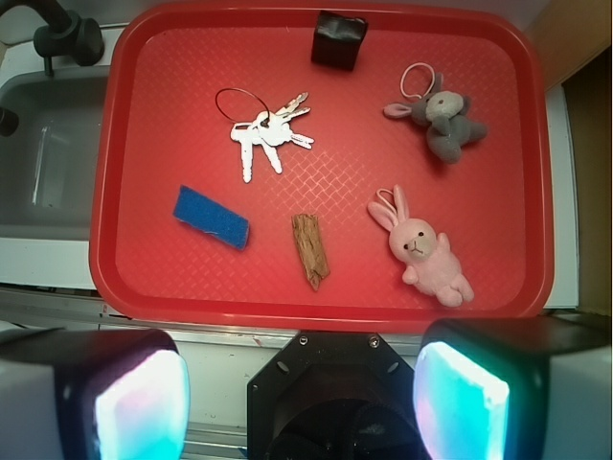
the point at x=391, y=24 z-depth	12.0 inches
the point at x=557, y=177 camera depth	11.8 inches
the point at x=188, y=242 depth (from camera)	11.7 inches
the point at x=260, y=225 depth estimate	11.7 inches
